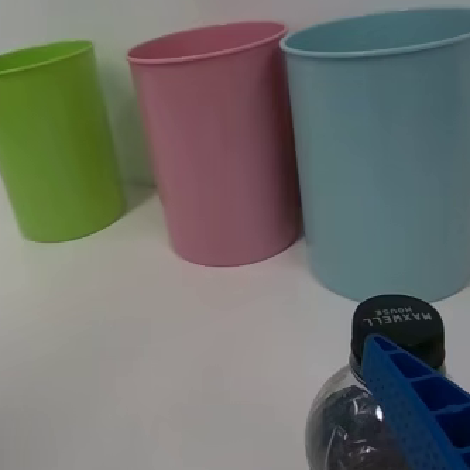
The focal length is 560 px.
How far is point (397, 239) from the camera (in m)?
0.440
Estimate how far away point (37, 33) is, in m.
0.800
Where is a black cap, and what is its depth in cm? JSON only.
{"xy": [419, 329], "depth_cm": 18.5}
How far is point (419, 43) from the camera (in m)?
0.487
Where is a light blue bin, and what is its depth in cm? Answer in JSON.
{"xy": [391, 137], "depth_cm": 40.4}
